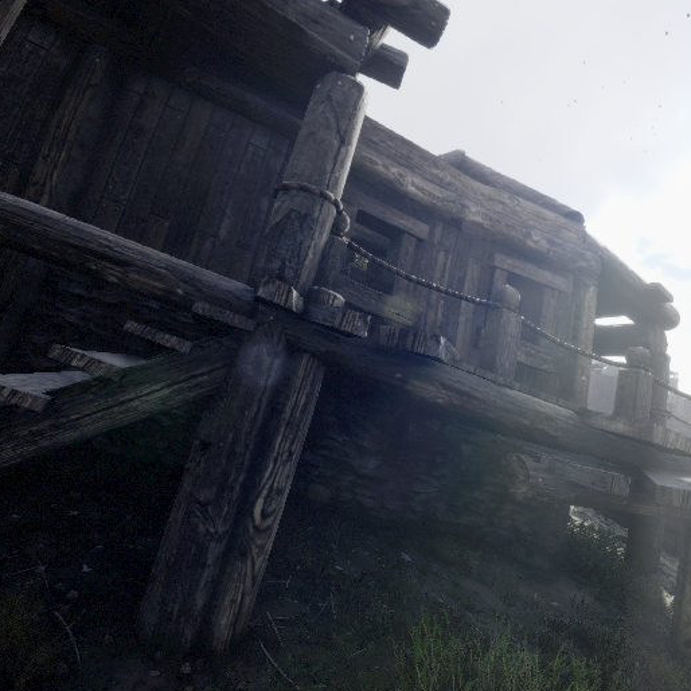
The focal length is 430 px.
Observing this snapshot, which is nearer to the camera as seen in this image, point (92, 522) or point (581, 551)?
point (92, 522)

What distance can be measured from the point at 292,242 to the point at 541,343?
15.7ft

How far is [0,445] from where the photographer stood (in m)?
2.26

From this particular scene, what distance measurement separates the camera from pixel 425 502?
5.63m

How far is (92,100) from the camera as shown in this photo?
4.36 m

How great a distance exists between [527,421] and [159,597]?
8.92ft

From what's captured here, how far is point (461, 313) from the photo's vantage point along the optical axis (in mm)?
5969

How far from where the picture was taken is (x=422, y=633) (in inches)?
134

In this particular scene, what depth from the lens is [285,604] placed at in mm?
3237

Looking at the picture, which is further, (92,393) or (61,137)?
(61,137)

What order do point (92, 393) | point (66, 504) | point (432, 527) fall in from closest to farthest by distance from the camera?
point (92, 393)
point (66, 504)
point (432, 527)

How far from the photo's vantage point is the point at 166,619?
95.2 inches

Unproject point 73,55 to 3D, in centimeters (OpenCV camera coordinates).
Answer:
(-287, -307, 443)

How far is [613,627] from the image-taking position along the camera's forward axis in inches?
172

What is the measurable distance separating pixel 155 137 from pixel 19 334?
8.19 feet

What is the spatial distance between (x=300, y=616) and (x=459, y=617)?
148 centimetres

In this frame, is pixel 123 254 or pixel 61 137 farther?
pixel 61 137

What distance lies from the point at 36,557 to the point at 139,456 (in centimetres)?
156

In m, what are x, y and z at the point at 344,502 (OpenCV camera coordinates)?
(-0.01, 1.89, 5.25)

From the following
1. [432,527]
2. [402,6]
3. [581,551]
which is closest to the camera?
[402,6]

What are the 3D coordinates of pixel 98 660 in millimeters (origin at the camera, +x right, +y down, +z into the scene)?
(-1269, 1620, 2252)

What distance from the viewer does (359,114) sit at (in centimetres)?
318

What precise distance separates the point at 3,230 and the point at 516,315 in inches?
138
